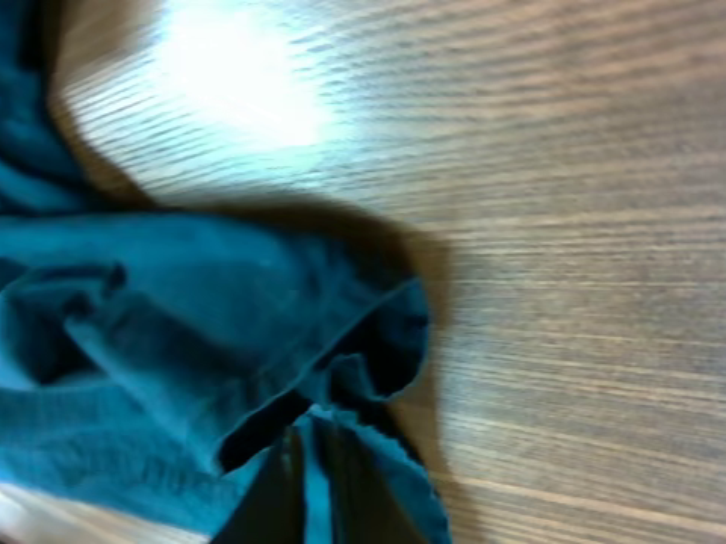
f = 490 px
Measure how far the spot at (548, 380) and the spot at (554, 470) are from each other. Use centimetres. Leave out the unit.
3.4
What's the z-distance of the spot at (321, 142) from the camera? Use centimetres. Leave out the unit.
15.1
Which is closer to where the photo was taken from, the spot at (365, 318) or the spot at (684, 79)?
spot at (684, 79)
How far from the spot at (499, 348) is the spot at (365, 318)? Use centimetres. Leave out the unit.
4.2
